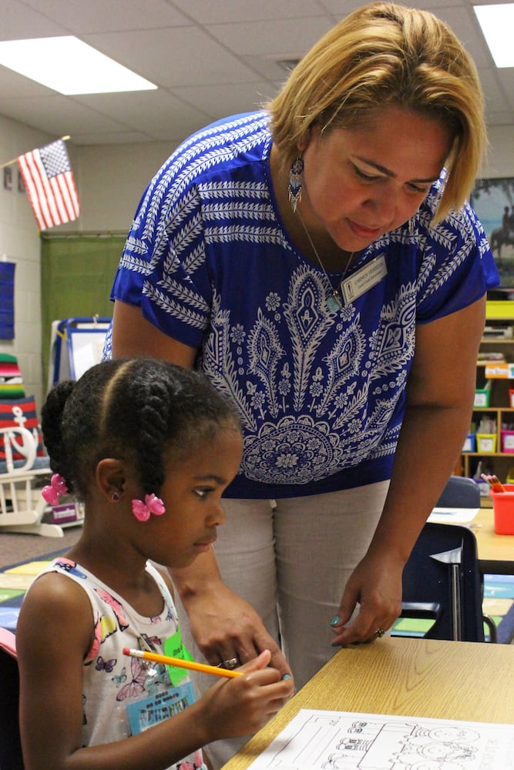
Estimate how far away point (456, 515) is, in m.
2.668
